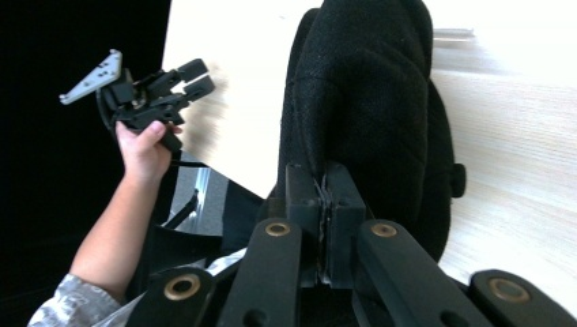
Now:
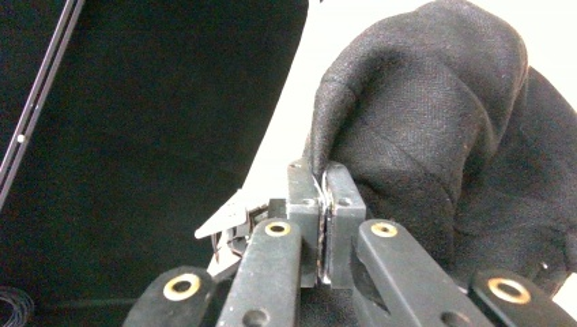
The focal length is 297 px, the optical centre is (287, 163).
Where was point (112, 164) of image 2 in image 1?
[20, 90]
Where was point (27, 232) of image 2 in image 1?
out of view
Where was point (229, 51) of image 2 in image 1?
out of view
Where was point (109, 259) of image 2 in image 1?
[60, 195]
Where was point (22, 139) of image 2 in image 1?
out of view
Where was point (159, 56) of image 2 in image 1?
out of view
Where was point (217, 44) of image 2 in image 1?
out of view
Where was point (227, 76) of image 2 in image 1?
out of view
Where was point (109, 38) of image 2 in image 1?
out of view
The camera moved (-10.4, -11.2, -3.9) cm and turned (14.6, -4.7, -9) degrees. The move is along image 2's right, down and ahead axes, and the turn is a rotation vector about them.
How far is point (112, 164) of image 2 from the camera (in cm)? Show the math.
In image 1: (20, 90)
Lens distortion: small
With the camera's turn undone = (20, 90) rotated by (-14.6, 4.7, 9) degrees = (78, 134)
Parallax in x = 78 - 112 = -34 px
Pixels from centre = 78 - 287 = -209 px
Depth = (focal length * move right - pixels from centre * move ahead) / parallax = (297 * (-10.4) - (-209) * (-3.9)) / (-34) = (-3088.8 - 815.1) / (-34) = -3903.9 / (-34) = 114.8 cm
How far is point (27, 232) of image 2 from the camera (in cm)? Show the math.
In image 1: out of view, so can't triangulate
Depth by eye ~ 106.2 cm
